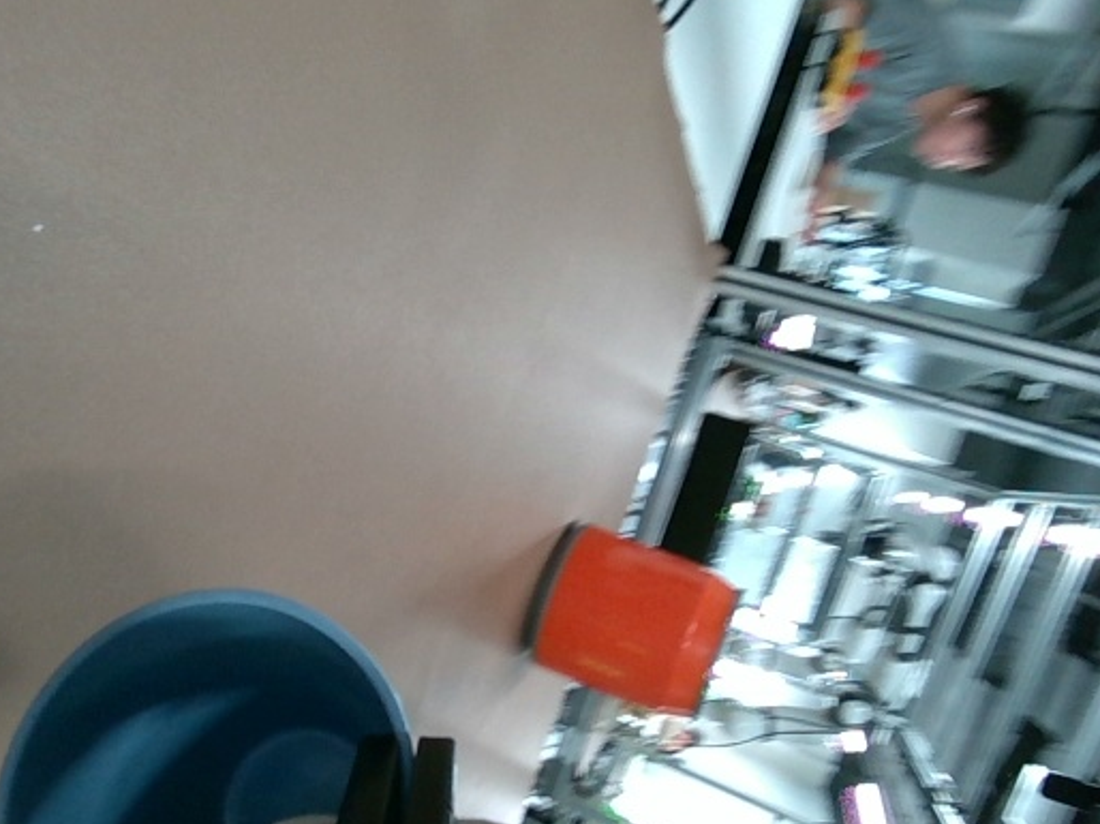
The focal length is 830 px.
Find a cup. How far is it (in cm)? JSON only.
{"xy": [195, 752], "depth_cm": 19.6}
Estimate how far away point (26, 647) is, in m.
0.260
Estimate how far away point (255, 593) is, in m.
0.170
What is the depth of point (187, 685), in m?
0.186
